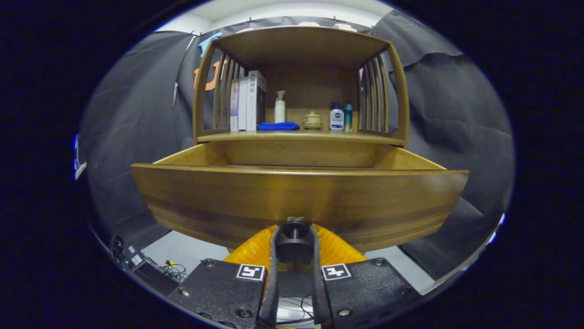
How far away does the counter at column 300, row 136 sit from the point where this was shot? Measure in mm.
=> Maybe 331 mm.
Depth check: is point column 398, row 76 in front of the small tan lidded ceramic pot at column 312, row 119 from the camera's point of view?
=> Yep.
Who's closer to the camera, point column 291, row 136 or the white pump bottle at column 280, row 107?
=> Point column 291, row 136 is in front.
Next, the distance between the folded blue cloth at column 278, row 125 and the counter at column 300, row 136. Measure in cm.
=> 21.5 cm
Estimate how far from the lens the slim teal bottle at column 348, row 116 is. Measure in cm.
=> Roughly 59.7 cm.
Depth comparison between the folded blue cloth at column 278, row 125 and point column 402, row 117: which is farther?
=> It's the folded blue cloth at column 278, row 125.
